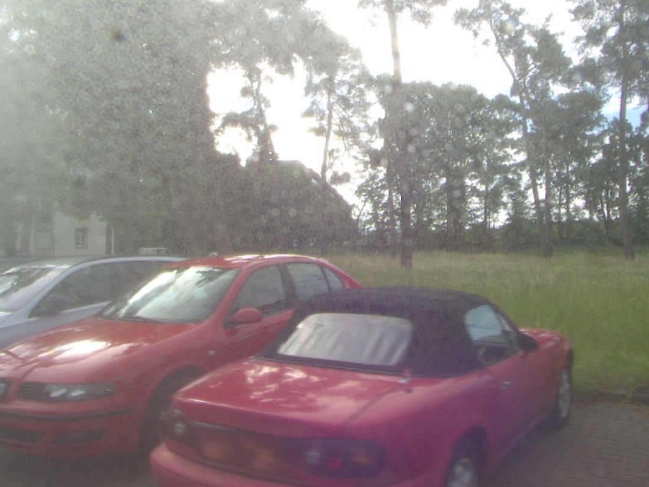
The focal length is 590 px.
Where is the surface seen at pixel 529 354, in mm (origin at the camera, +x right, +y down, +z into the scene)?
(1348, 698, 3823)

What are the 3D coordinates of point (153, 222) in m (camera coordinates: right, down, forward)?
(-8.52, -1.00, 30.23)

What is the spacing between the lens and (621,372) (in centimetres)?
568

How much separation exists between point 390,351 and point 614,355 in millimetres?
3384

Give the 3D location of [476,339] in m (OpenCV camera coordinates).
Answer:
(0.90, 0.54, 3.46)

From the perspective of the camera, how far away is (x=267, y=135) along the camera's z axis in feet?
49.8

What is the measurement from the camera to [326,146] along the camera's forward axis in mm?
55280

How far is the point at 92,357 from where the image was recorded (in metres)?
4.22

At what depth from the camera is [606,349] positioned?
257 inches

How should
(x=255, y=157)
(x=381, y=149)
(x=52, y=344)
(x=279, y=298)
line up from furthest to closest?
(x=381, y=149)
(x=255, y=157)
(x=279, y=298)
(x=52, y=344)

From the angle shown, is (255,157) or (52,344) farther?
(255,157)

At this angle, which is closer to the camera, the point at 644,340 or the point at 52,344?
the point at 52,344

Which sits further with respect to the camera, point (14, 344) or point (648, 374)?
point (648, 374)

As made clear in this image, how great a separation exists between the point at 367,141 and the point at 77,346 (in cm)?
5216

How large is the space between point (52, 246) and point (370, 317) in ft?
220

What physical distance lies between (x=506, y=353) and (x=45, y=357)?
3237 mm

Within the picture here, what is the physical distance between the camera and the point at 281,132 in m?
15.3

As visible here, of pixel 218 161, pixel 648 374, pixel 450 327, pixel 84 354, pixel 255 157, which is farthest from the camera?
pixel 218 161

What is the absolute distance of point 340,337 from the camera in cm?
382

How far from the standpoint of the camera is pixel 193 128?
13875mm

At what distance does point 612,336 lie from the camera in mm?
7102

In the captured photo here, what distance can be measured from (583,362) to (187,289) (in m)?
4.30

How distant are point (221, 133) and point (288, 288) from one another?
394 inches
